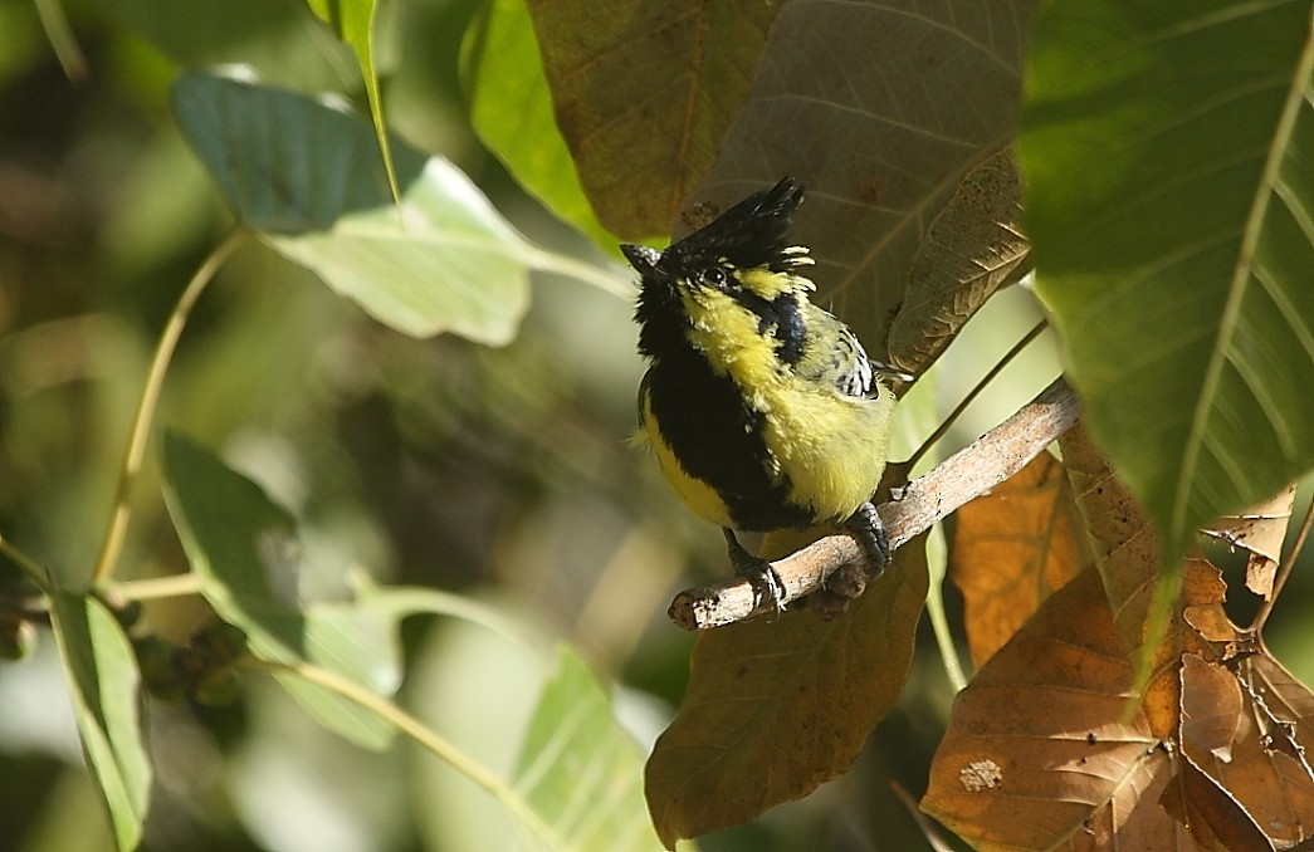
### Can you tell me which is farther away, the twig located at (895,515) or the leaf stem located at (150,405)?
the leaf stem

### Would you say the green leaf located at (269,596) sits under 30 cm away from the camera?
no

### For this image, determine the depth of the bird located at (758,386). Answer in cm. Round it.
52 cm

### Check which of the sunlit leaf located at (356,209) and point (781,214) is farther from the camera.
the sunlit leaf located at (356,209)

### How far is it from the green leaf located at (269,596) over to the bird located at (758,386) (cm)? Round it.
12 cm

